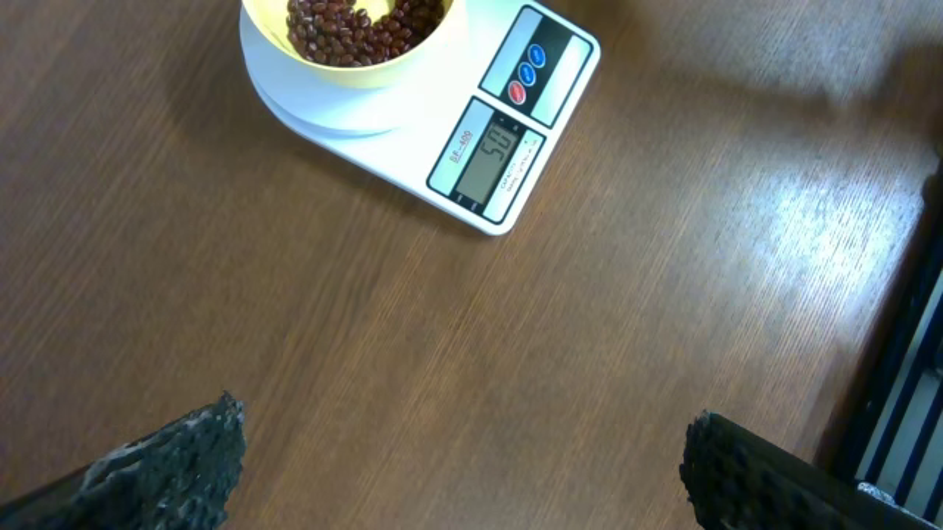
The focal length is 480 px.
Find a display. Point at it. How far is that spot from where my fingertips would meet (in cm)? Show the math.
Where the fingertips would meet: pixel (467, 435), depth ≈ 9.5 cm
Display: pixel (498, 142), depth ≈ 31.0 cm
Forward = object depth − fingertip depth = 31.0 − 9.5 = 21.5 cm
Right of the fingertips ≈ 1.8 cm
Down from the fingertips ≈ -11.4 cm
Straight-line distance = √(forward² + right² + down²) = √(21.5² + 1.8² + (-11.4)²) = 24.4 cm
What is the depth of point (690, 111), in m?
0.334
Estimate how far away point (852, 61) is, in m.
0.340
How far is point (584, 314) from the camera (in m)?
0.318
